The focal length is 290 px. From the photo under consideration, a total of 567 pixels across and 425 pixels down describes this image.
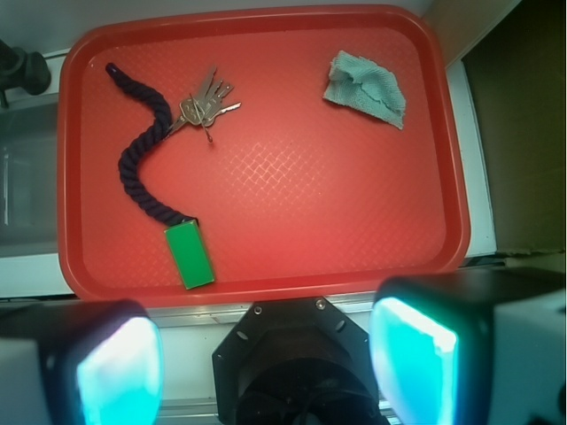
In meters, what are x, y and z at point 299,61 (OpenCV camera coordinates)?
(0.031, -0.163, 0.301)

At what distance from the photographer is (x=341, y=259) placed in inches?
11.14

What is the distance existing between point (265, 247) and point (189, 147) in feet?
0.411

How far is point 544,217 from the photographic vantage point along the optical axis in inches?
9.58

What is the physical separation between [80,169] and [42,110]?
0.324ft

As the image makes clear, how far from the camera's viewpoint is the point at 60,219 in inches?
10.75

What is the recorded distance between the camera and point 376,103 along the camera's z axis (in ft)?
0.959

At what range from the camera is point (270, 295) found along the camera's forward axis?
0.870 ft

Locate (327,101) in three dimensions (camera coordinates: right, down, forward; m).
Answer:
(0.060, -0.118, 0.297)

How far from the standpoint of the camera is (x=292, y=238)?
28.4cm

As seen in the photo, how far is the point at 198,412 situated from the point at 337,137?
30.6 centimetres

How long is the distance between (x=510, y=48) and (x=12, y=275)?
21.85 inches

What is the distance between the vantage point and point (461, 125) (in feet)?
1.020

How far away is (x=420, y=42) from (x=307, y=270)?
271 millimetres

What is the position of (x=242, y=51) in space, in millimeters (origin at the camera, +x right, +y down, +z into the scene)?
(-29, -174, 302)

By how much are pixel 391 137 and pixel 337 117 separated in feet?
0.192

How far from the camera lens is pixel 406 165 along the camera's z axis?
29.3 centimetres

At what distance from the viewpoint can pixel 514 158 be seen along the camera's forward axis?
270 millimetres
